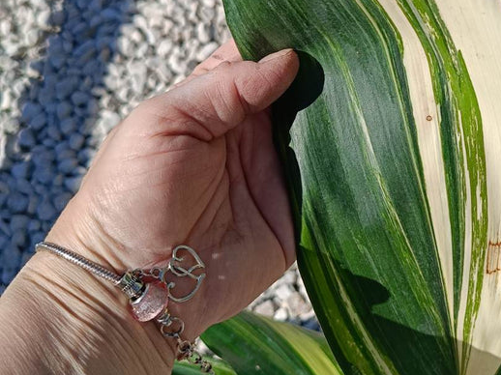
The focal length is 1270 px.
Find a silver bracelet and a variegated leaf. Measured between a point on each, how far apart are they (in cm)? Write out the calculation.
Silver bracelet: at (151, 292), depth ≈ 48.5 cm
Variegated leaf: at (400, 56), depth ≈ 44.8 cm
Gap in the image plane ≈ 13.0 cm
Depth gap = 48.5 − 44.8 = 3.7 cm
Straight-line distance = √(gap in the image plane² + depth gap²) = √(13.0² + 3.7²) = 13.5 cm
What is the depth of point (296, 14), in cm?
45.2
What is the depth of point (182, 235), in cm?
50.7
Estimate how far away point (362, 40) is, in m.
0.452
